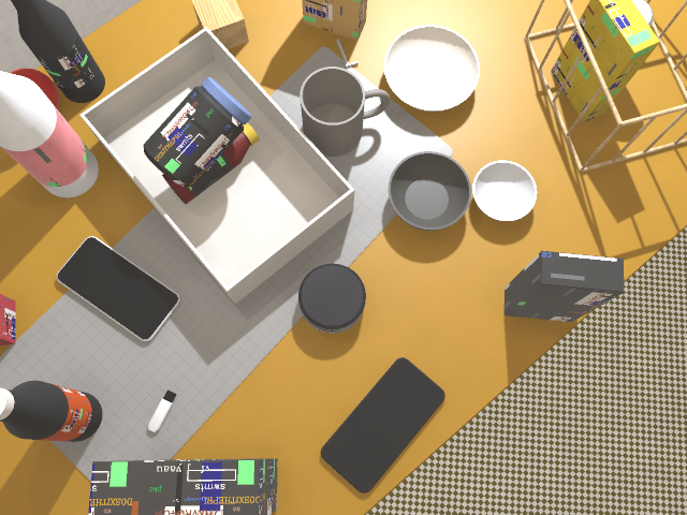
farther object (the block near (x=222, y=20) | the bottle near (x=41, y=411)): The block.
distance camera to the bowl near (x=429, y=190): 963 millimeters.
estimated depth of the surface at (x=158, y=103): 994 millimeters.
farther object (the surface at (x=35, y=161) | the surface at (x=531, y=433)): The surface at (x=531, y=433).
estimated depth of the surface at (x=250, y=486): 661 millimeters.
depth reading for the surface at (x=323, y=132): 909 millimeters.
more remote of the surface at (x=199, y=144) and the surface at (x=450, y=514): The surface at (x=450, y=514).
